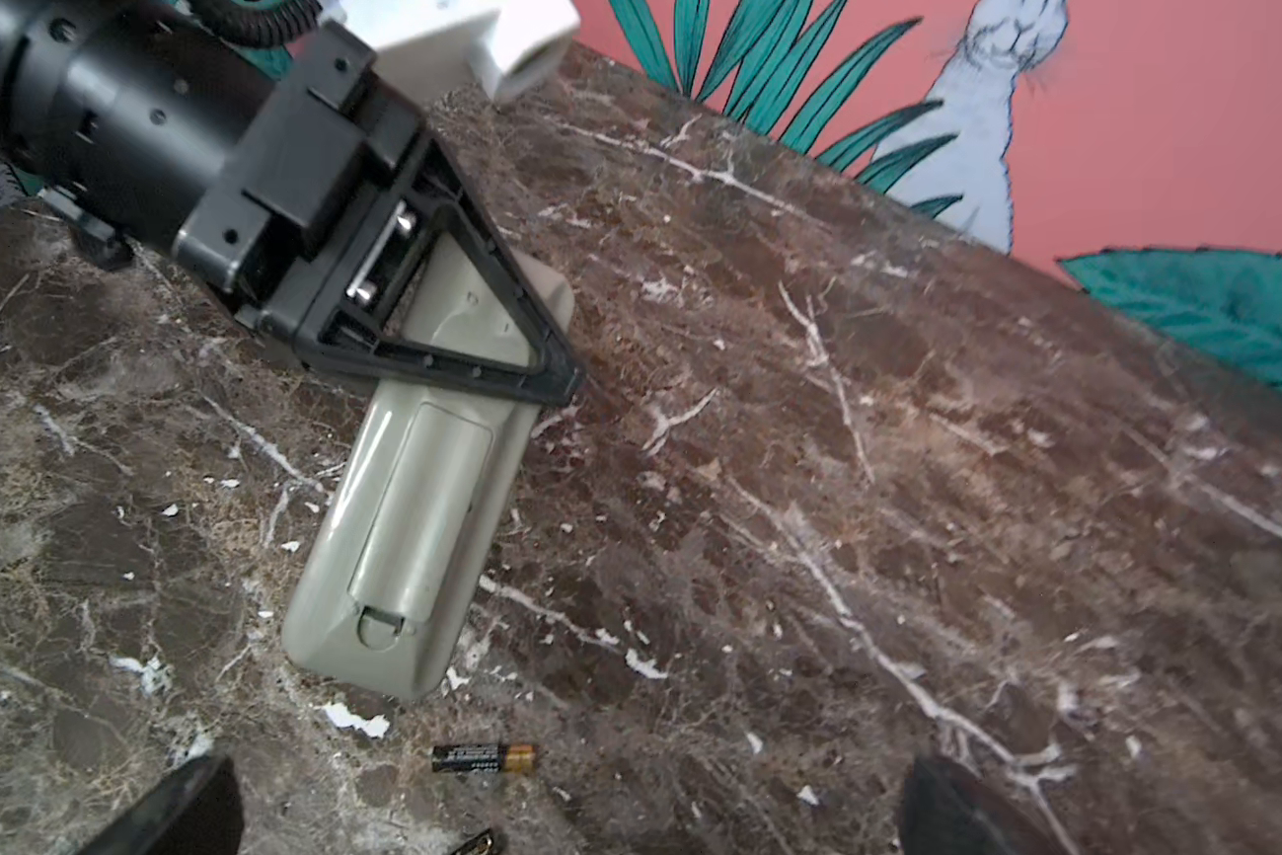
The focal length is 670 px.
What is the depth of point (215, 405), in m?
0.40
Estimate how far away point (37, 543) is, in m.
0.34
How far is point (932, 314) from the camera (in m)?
0.49
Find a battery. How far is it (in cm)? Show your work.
Location: (457, 758)
Endpoints: (431, 759), (536, 757)
Size in pixels = √((536 - 431)² + (759 - 757)²) = 105 px
True size ≈ 4.5 cm
Depth = focal length · true size / size in pixels = 670 · 4.5 / 105 = 28.7 cm
